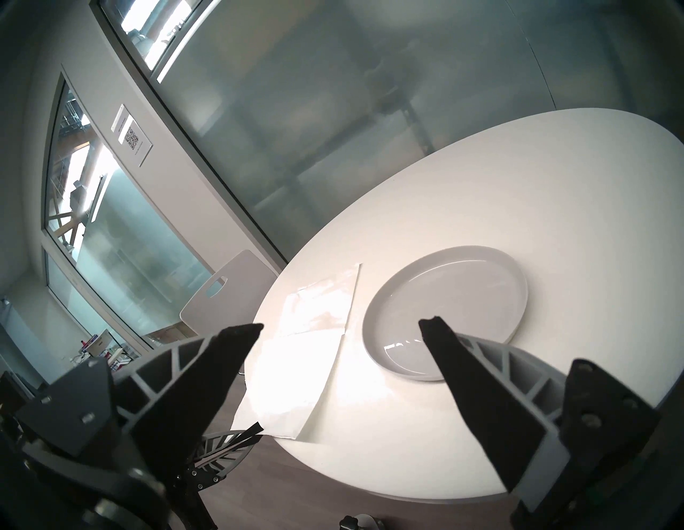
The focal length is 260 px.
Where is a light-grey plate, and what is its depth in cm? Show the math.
Location: (473, 288)
Endpoints: (369, 354), (519, 267)
Apparent span = sqrt((519 - 369)^2 + (354 - 267)^2) = 173 px
Real span: about 18.1 cm
Depth = focal length * real span / apparent span = 260 * 18.1 / 173 = 27.2 cm
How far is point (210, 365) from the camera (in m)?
0.079
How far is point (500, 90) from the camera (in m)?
0.731
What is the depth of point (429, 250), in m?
0.397
